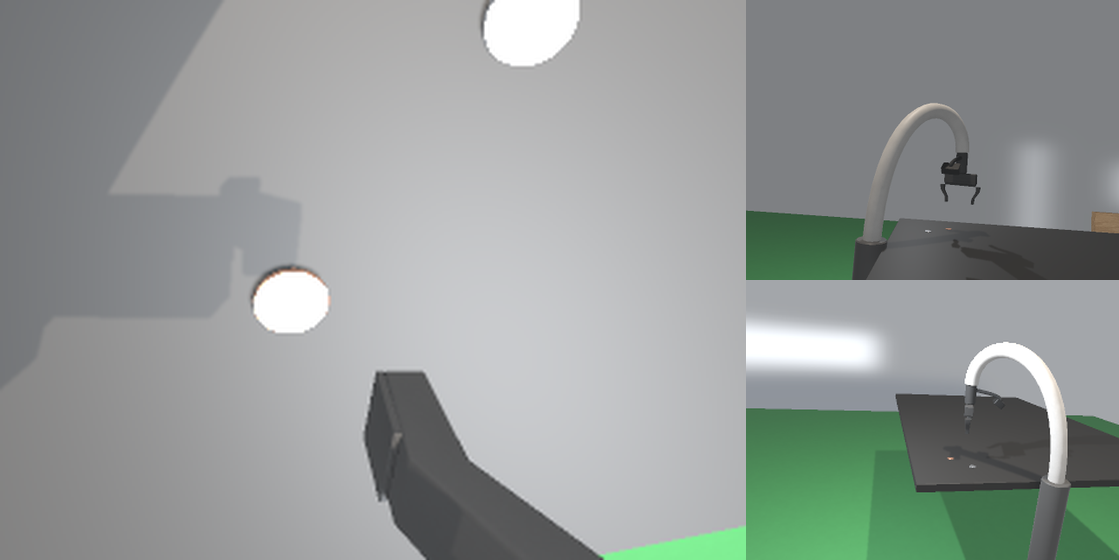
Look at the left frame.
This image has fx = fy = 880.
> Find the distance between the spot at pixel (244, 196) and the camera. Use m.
0.249 m
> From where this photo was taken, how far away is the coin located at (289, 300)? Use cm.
26.9 cm
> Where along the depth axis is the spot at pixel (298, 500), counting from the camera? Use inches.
12.7 in
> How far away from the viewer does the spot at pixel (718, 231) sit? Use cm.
28.6 cm
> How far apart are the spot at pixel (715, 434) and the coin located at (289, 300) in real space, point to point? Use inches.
6.4 in
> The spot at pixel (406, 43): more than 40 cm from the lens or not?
No
